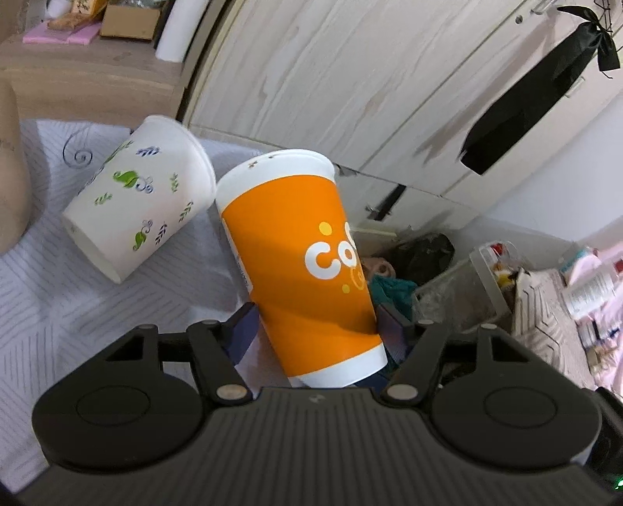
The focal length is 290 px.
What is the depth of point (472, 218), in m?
1.080
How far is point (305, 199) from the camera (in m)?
0.151
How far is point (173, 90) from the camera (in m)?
0.385
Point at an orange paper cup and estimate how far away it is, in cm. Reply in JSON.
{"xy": [300, 269], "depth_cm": 14.3}
